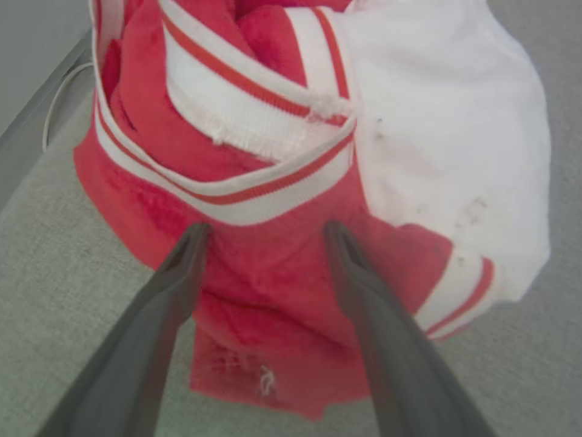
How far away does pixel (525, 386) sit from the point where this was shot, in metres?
about 0.134 metres
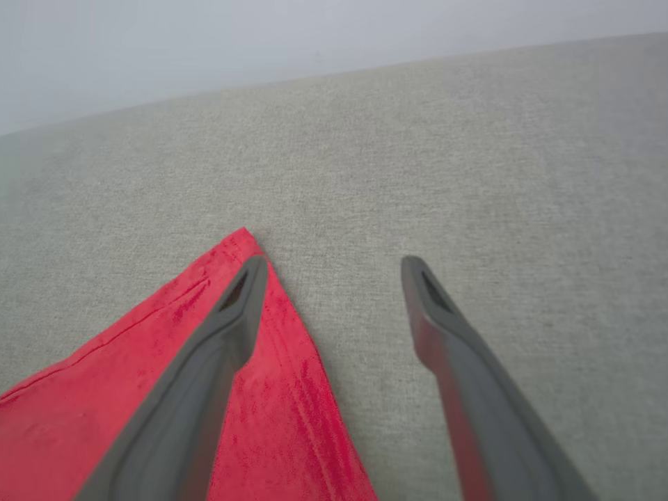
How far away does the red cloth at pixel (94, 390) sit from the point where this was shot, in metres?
about 0.180 metres
